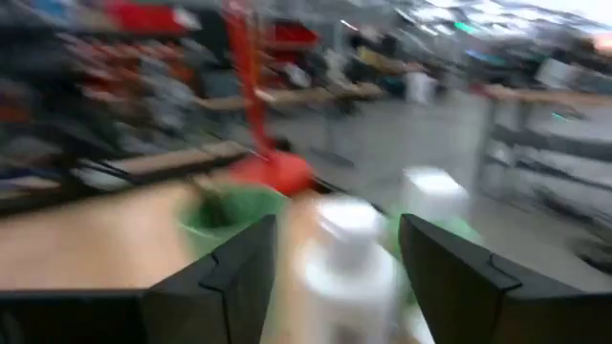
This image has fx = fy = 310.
Q1. How much space is there between your fingertips and the blurred white-capped bottle seen at 349,258 (cm)?
A1. 3.9 centimetres.

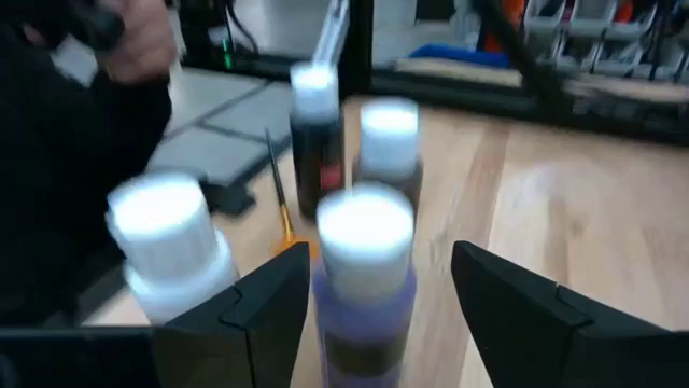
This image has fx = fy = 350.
Q2. How much space is there between your fingertips and the purple bottle seen at 364,291 (cm)?
A2. 1.5 centimetres.

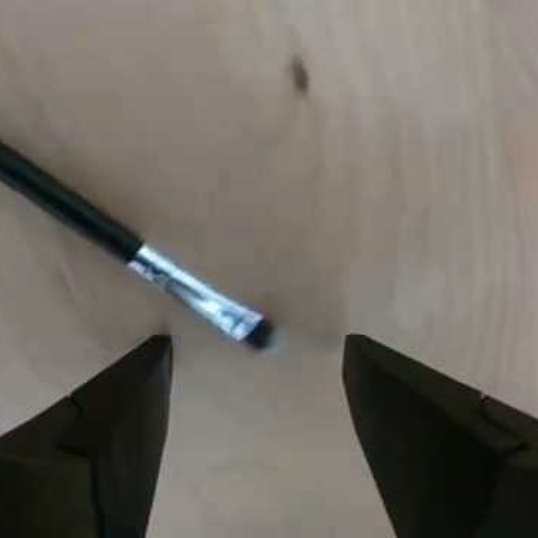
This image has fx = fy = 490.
Q3. How much space is there between your fingertips and the single dark-handled brush seen at 27,171 (cm)?
A3. 6.1 centimetres.

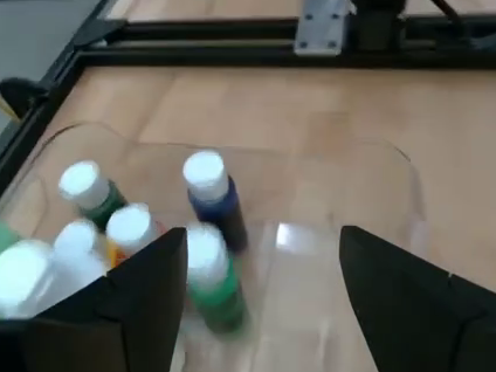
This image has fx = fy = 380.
Q4. How much space is there between your fingertips and the small white-capped green paint bottle seen at 214,277 (cm)?
A4. 11.0 centimetres.

